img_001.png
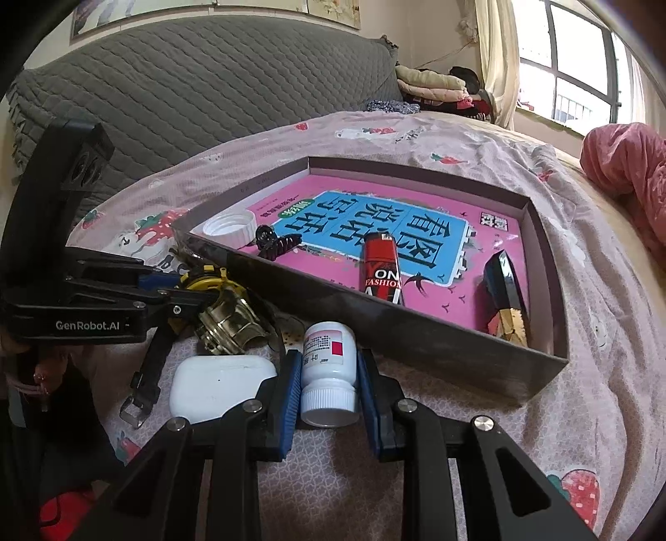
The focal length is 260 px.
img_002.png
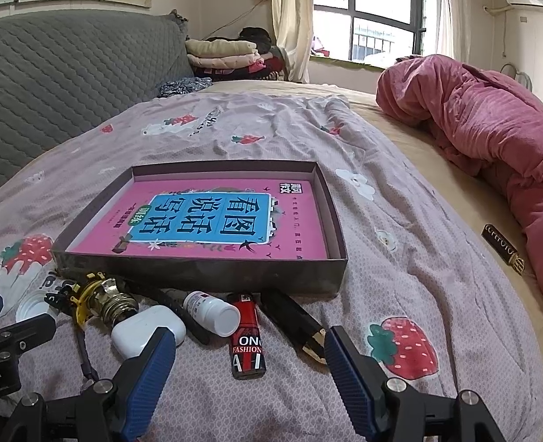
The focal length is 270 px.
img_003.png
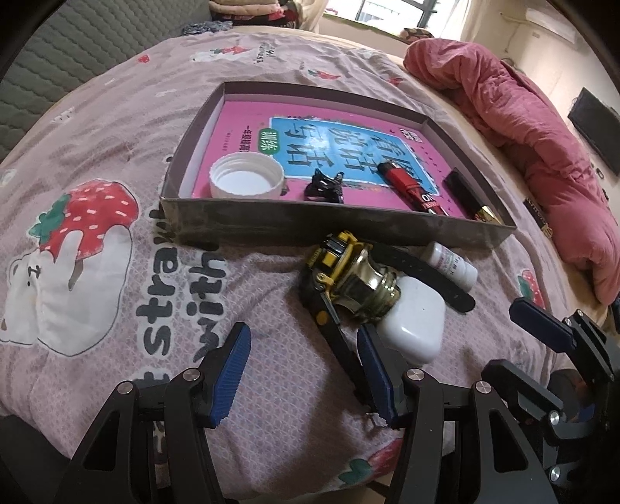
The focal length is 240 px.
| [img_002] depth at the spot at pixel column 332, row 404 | 0.148 m |
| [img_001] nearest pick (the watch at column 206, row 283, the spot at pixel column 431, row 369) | the spot at pixel column 431, row 369 |
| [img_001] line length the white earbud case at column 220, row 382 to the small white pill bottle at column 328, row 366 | 0.055 m |
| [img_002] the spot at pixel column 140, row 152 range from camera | 0.539 m |
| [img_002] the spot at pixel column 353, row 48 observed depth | 2.938 m |
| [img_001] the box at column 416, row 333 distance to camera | 0.108 m |
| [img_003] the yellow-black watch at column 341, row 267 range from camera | 0.123 m |
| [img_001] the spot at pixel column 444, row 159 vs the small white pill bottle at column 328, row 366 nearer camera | the small white pill bottle at column 328, row 366 |
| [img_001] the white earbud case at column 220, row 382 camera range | 0.112 m |
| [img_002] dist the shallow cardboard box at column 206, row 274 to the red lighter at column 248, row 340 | 0.069 m |
